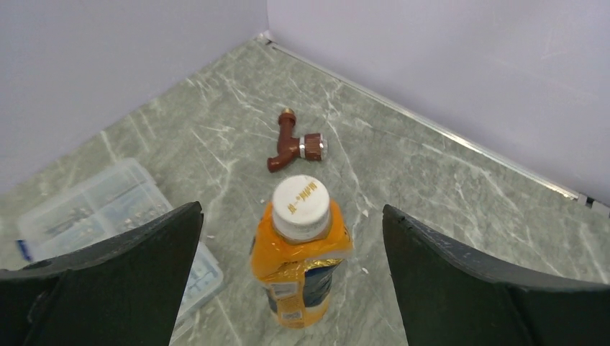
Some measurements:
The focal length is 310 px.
How far is the orange bottle from the closed-fingertip point along each camera axis (x right, y up, z backward)? Report x, y, z in cm, measured from the fingertips.
Answer: (0.5, -2.2, -2.2)
